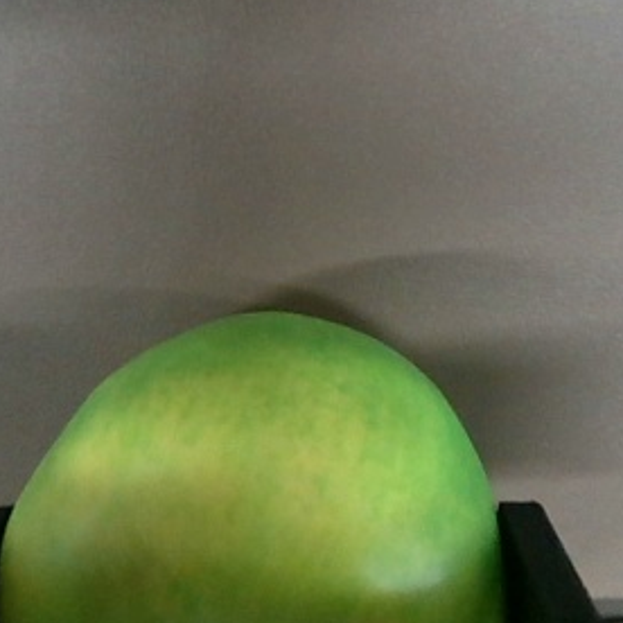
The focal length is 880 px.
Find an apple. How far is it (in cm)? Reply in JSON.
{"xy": [249, 556], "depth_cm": 11.4}
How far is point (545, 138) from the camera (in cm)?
15.2
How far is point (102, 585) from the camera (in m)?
0.115
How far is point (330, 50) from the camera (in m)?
0.148
